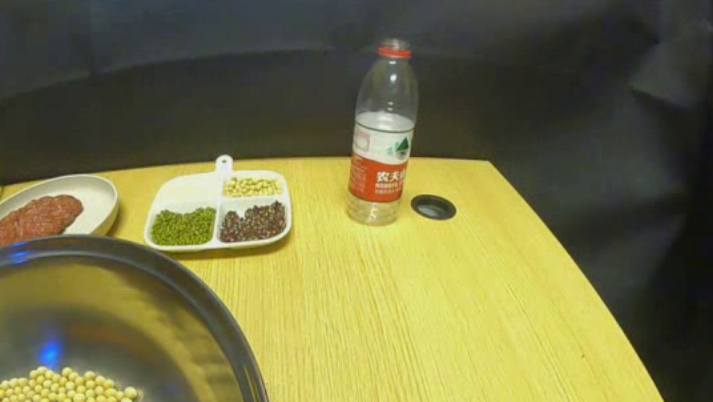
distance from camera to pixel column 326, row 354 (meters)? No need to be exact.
0.30 m.
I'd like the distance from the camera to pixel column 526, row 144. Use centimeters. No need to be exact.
63 cm.
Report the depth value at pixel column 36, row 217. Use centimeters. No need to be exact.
41 cm.
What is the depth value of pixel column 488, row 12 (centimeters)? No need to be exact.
51 cm.
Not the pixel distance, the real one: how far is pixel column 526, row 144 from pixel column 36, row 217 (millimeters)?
683 mm.
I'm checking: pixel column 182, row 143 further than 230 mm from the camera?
Yes.
